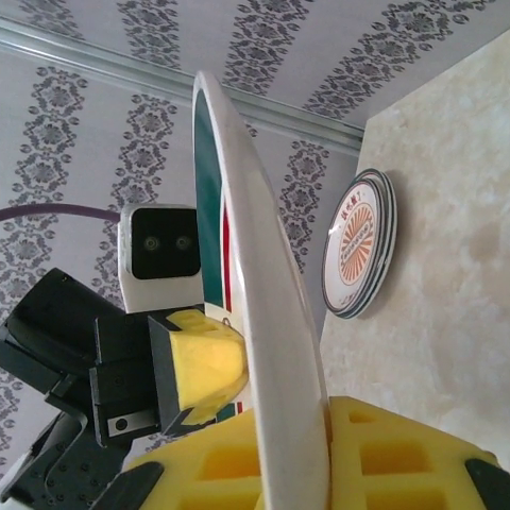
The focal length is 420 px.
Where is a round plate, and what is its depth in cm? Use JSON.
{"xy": [353, 241], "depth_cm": 57.4}
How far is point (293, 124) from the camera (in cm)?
70.8
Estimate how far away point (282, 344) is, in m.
0.066
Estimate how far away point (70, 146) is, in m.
0.635
